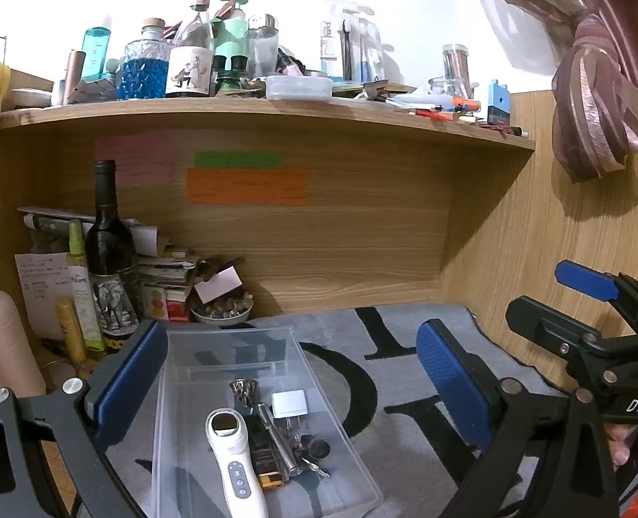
Of the grey lettered mat @ (391, 351) and the wine bottle @ (108, 257), which sits deeper in the scene?

The grey lettered mat.

Tell me how much more distant the small bowl @ (221, 311) is than the cluttered shelf @ (263, 110).

About 18.9 cm.

the point at (318, 67) vs the white charger plug @ (289, 403), which is further away

The point at (318, 67).

How far is it from the white charger plug @ (289, 403) over to the grey lettered mat @ (391, 351)?

About 22.1 cm.

What is the distance between the camera and the point at (231, 301)?

About 46.9 cm.

